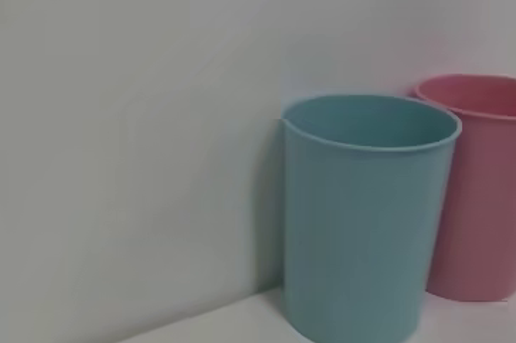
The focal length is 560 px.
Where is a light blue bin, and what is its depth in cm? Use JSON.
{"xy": [363, 199], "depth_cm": 47.7}
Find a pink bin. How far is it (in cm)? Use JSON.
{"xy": [505, 160], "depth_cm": 54.8}
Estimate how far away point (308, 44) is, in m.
0.555
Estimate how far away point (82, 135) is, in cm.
48.1
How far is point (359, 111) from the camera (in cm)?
59.6
